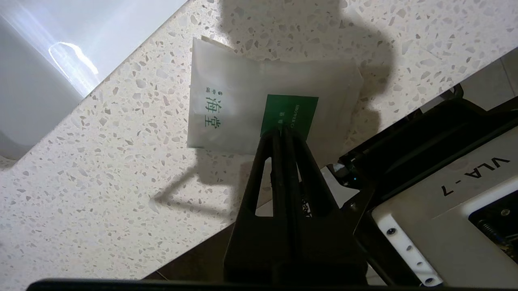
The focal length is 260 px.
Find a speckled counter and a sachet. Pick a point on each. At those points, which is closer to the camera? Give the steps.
Speckled counter: pixel (101, 194), depth ≈ 19.0 cm
Sachet: pixel (243, 109), depth ≈ 14.1 cm
Depths: 14.1 < 19.0
Answer: sachet
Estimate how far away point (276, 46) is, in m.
0.15
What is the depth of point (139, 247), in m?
0.21
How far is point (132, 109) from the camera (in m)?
0.16
